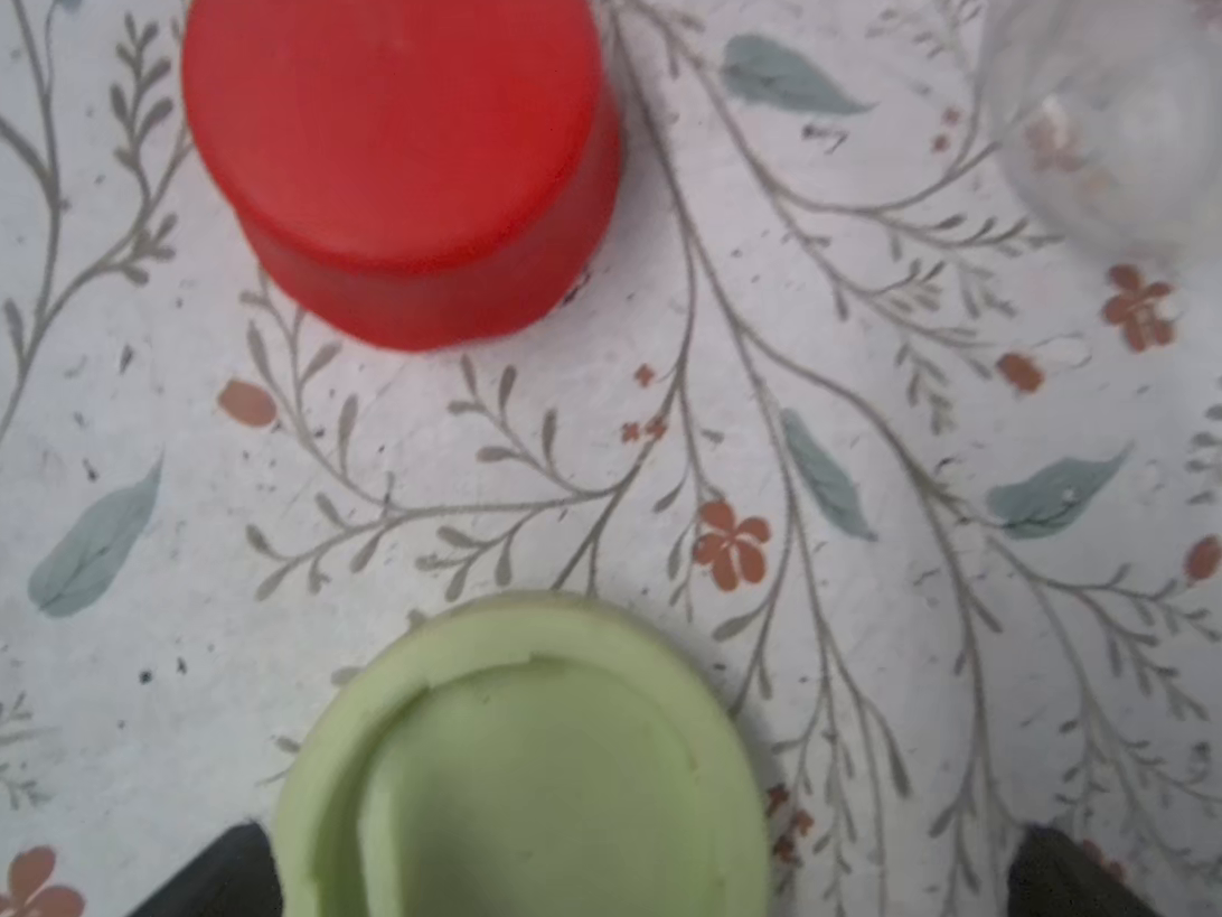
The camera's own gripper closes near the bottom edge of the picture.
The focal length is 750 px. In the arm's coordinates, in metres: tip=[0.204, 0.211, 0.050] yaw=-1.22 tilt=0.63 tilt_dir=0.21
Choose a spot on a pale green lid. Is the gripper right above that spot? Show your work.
Pale green lid: at (528, 858)
Where the gripper would land: (628, 792)
Offset right in the image ≈ -0.017 m
Offset up in the image ≈ -0.010 m
Image right, in the arm's axes = (cos(yaw), sin(yaw)) = (cos(-1.22), sin(-1.22)) = (0.344, -0.939)
Image up, in the arm's axes = (-sin(yaw), cos(yaw)) = (0.939, 0.344)
Move = offset right · image right + offset up · image up = -0.017 · (0.344, -0.939) + (-0.010) · (0.939, 0.344) = (-0.015, 0.013) m
Goal = tip + move = (0.204, 0.211) + (-0.015, 0.013) = (0.189, 0.224) m
Length of the move = √((-0.015)² + 0.013²) = 0.01985 m
Lined up (within 0.02 m)? 0.01985 < 0.02, so yes
